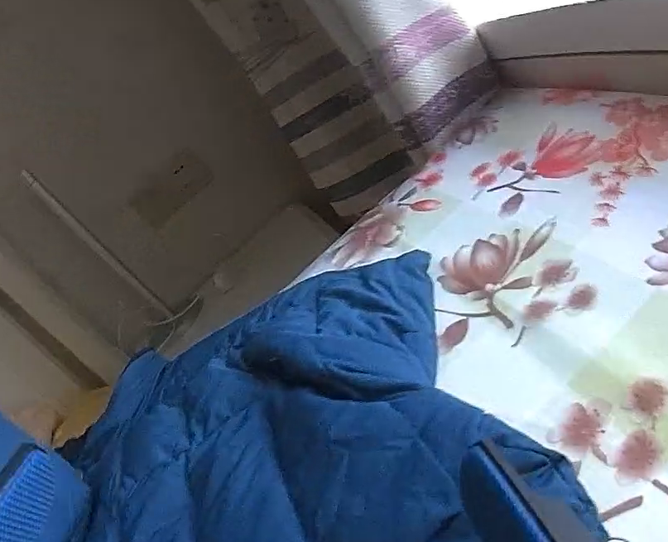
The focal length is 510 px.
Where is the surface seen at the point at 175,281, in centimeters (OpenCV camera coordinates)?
(-34.9, 2.2, 109.1)

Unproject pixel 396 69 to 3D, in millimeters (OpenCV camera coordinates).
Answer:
(53, -160, 387)

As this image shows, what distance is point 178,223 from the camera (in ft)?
3.491

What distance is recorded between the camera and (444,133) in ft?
1.371

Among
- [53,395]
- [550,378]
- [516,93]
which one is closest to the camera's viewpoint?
[550,378]

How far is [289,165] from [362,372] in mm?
940

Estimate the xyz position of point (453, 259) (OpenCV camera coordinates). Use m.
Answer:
(0.070, -0.007, 0.293)

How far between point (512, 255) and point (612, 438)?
0.128m

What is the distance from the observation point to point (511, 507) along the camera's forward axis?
86mm

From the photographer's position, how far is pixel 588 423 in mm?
159

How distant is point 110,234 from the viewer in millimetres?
1027

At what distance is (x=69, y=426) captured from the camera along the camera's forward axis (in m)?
0.973

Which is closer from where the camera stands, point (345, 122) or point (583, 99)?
point (583, 99)

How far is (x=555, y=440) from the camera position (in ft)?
0.536

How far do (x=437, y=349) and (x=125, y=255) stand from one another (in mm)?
951

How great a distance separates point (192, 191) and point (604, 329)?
98.1cm

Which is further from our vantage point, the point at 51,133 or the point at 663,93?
the point at 51,133

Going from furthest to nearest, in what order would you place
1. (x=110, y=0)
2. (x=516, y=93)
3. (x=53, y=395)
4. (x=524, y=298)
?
(x=53, y=395) → (x=110, y=0) → (x=516, y=93) → (x=524, y=298)

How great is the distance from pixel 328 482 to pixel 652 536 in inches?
4.44

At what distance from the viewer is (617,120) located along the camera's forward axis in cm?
27.4

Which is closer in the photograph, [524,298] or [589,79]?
[524,298]

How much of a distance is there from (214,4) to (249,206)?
475 millimetres

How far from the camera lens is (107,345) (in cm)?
106.5
